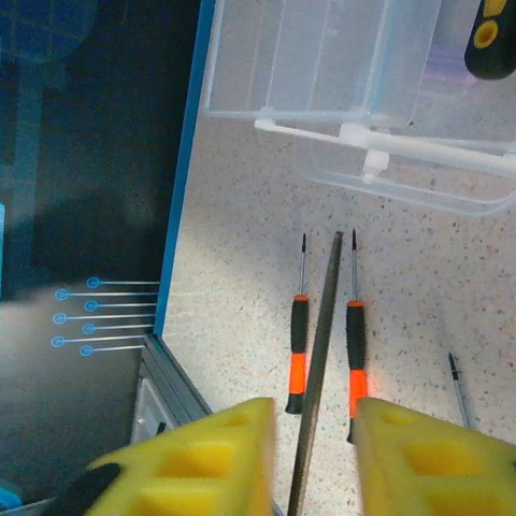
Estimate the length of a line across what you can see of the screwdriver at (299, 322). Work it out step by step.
True size ≈ 14.4 cm
Edge pixels: (294, 414), (304, 234)
Size in pixels = √((304 - 294)² + (414 - 234)²) = 180 px
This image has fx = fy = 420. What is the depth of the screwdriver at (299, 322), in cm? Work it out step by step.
Depth = focal length · true size / size in pixels = 420 · 14.4 / 180 = 33.6 cm
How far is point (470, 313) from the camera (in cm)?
23.0
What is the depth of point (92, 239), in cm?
58.7
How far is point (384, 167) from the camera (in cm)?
16.5
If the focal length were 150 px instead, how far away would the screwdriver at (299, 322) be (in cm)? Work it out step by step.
Depth = focal length · true size / size in pixels = 150 · 14.4 / 180 = 12.0 cm
